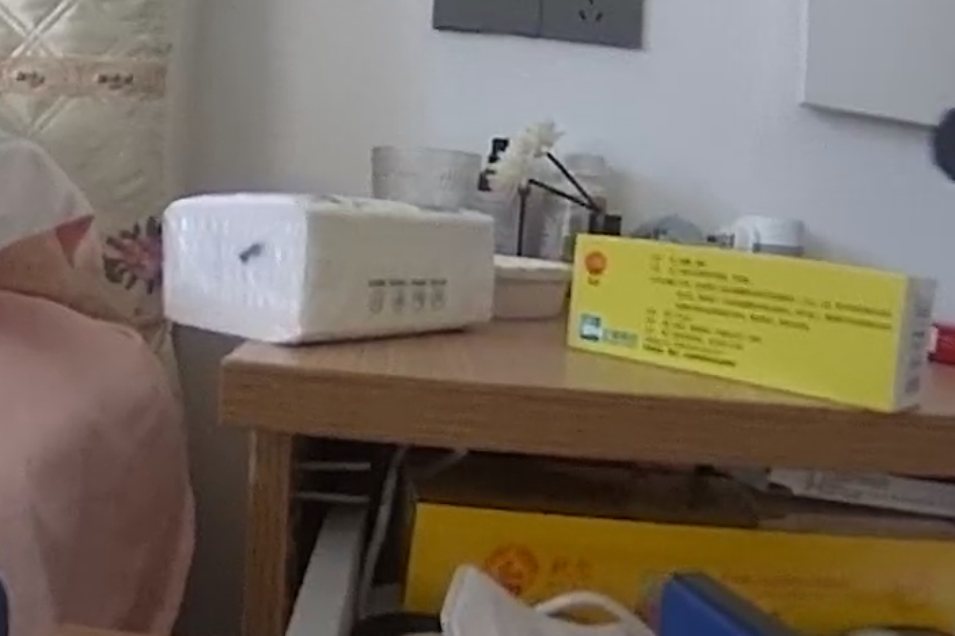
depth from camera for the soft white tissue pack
40.1 centimeters
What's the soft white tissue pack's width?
5.5 centimeters
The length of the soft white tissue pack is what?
15.3 centimeters
